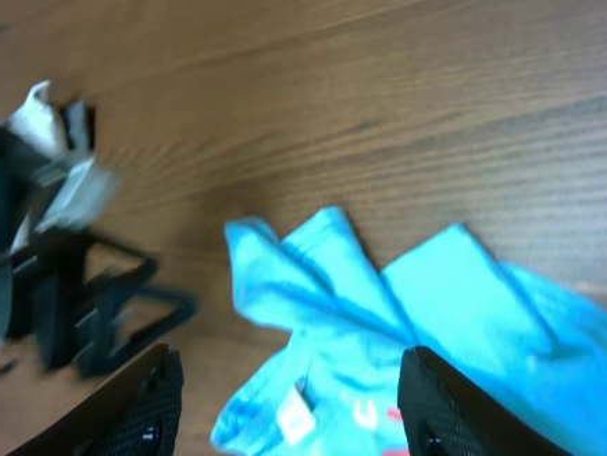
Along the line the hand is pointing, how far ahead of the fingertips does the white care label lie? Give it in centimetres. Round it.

17 cm

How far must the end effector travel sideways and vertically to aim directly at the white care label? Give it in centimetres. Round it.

right 1 cm, then down 23 cm

